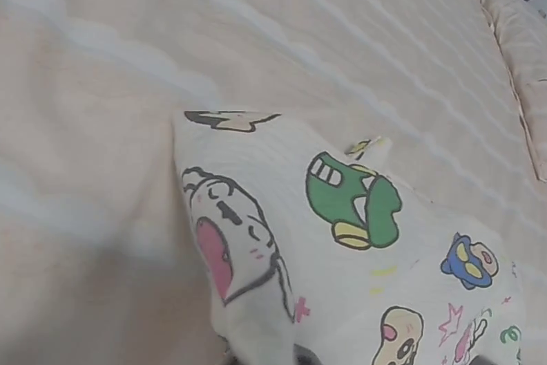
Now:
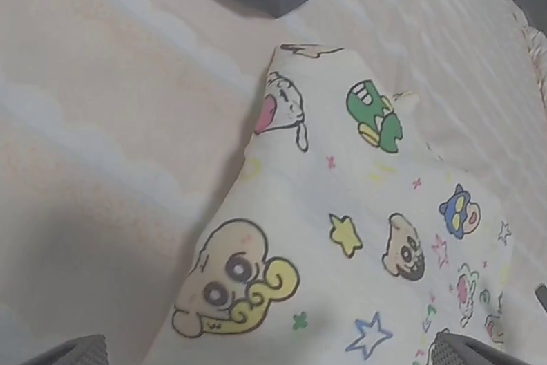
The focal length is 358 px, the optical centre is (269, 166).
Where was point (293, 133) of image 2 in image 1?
moved
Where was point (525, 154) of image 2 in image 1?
[463, 94]
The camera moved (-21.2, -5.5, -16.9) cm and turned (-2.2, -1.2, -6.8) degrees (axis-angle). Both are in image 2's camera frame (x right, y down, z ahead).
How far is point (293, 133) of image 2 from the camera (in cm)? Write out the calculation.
In image 1: it moved, so can't triangulate
Depth ~ 16.5 cm
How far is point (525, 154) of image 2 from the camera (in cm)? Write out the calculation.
In image 1: (463, 94)
Lens distortion: too large to triangulate
Depth ~ 58.3 cm
